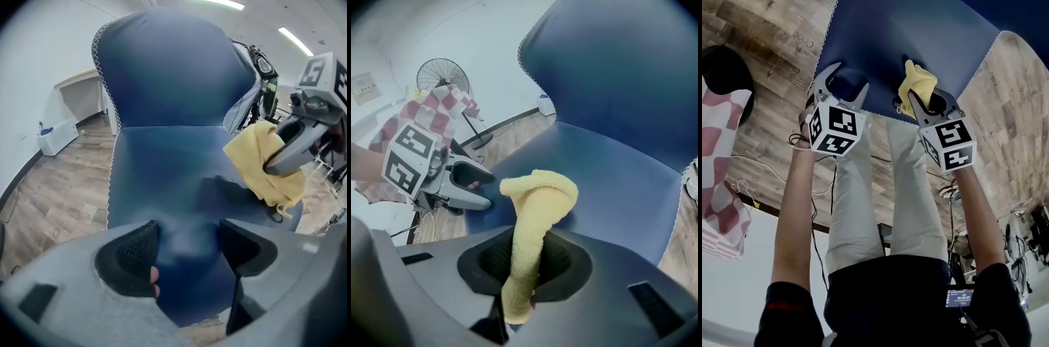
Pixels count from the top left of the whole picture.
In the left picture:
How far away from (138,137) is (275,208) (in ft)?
1.048

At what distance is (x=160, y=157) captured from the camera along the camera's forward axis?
7.49 inches

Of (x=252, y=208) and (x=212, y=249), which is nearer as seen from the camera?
(x=212, y=249)

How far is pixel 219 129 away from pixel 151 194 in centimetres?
34.2

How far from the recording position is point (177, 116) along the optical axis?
289 millimetres

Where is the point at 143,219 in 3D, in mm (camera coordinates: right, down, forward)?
(-35, 52, 111)

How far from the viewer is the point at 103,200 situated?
60.8 centimetres

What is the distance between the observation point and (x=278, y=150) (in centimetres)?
9.0

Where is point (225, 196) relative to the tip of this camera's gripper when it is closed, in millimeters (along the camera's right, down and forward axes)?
(51, -16, 32)

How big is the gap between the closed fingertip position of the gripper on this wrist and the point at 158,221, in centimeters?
4.5

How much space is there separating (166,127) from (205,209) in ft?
0.851

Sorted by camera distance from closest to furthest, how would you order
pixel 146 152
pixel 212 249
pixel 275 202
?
1. pixel 212 249
2. pixel 275 202
3. pixel 146 152

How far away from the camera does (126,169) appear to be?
16.1cm

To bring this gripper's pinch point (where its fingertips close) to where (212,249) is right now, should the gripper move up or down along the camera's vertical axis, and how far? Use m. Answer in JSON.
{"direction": "down", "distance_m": 0.034}

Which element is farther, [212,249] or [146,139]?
[146,139]

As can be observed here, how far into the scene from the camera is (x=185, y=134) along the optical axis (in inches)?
10.69

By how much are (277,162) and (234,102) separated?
1.085 feet

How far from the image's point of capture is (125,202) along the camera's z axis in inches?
4.87

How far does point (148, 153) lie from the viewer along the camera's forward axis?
0.641ft

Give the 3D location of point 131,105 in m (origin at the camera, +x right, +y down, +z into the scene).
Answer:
(-0.113, -0.174, 0.233)

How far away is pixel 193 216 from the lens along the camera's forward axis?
117 millimetres

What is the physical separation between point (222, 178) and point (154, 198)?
0.117m

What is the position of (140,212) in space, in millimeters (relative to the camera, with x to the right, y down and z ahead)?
(-40, 46, 117)

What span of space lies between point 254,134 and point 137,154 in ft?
0.637

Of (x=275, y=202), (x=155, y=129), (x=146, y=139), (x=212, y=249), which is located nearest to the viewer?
(x=212, y=249)

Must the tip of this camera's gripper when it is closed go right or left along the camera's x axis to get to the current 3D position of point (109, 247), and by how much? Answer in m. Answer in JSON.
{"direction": "left", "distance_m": 0.060}

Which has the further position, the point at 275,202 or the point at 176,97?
the point at 176,97
